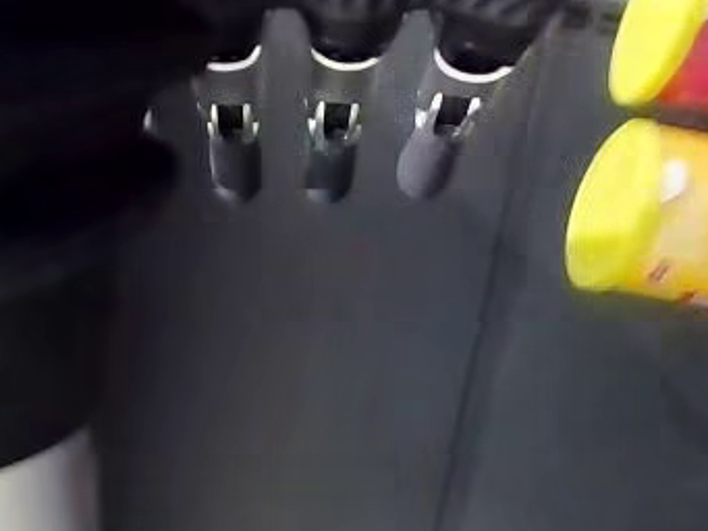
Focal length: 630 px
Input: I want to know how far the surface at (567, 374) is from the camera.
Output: about 0.451 m
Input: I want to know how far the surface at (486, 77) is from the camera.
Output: about 0.125 m
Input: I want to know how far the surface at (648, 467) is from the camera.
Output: about 0.451 m
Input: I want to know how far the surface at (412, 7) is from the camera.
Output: about 0.078 m
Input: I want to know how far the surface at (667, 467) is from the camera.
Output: about 0.451 m
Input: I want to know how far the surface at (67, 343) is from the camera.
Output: about 0.057 m
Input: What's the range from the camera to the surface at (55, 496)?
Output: about 0.062 m
